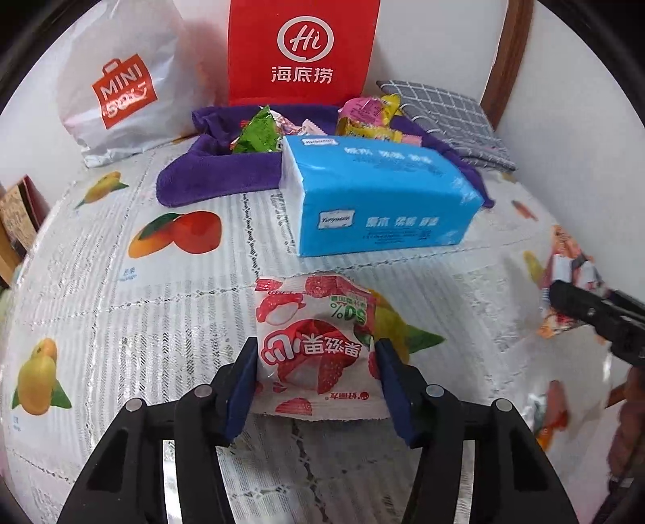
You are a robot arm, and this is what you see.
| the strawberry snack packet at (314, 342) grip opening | 5.3 centimeters |
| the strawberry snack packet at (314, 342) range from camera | 10.4 centimeters |
